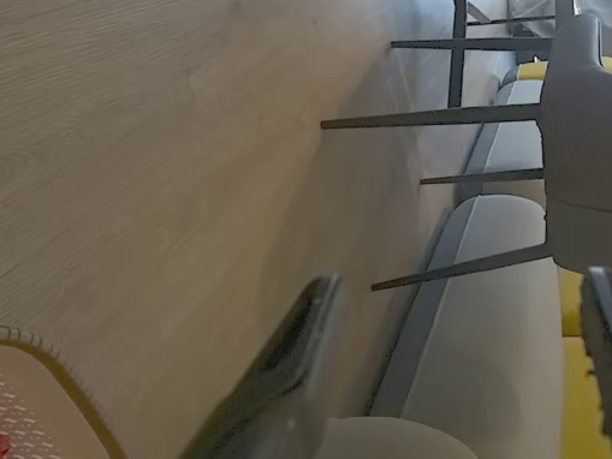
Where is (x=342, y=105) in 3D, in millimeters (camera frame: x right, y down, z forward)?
(73, -256, 1229)

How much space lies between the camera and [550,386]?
1.367 metres

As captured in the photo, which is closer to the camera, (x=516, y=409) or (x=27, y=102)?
(x=27, y=102)

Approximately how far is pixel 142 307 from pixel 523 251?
2.571ft

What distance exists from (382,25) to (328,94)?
0.398 m

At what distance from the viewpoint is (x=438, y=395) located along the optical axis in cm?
115.6

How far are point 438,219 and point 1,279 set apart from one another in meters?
1.378

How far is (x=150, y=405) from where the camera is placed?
734 mm

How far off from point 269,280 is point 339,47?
0.539 metres

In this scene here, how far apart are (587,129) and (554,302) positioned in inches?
32.26

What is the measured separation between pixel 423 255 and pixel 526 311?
1.312 ft

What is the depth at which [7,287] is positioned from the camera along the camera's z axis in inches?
23.49

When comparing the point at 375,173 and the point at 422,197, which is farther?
the point at 422,197

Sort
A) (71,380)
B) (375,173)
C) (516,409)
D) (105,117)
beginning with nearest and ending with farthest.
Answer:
(71,380), (105,117), (516,409), (375,173)

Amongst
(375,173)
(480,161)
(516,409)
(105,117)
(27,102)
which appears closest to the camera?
(27,102)

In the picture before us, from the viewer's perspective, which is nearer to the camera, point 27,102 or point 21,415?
point 21,415

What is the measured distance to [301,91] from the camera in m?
1.076

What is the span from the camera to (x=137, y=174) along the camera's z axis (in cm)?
73.7

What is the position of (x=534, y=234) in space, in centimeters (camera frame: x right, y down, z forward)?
(63.8, 1.7, 159.1)

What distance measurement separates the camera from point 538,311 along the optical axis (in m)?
1.358

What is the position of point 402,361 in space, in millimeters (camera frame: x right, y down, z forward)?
(206, 289, 1294)

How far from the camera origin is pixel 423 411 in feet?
3.761

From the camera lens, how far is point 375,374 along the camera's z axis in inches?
51.58
